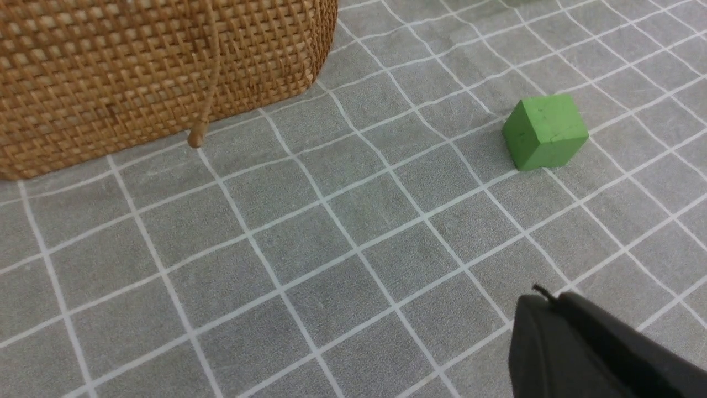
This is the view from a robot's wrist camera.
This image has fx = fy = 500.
How far does the small green cube located at column 543, row 132 lie from the point of view of this shot? Tell me briefly.
Somewhere near 12.4 inches.
Depth of the wicker basket located at column 138, row 67 from the viewer? Tell me briefly.
10.5 inches, roughly.
Estimate the distance between the camera and the point at column 541, row 110. Tell me briefly.
Estimated at 12.7 inches.
Less than 20 inches between the lens and the point at column 511, row 326?
yes
Tell me how far it is between the wicker basket located at column 138, row 67 and the small green cube located at column 543, row 132. Answer in a sentence.
It comes to 9.4 inches.
Tell me if the point at column 506, row 118 is beyond 8 inches from the camera.
yes
For the log: distance between the point at column 506, row 118 and the point at column 362, row 29? Answer in a sentence.
It's about 5.6 inches.
For this image, determine the depth of the point at column 362, row 29. Tell me briefly.
About 16.5 inches.
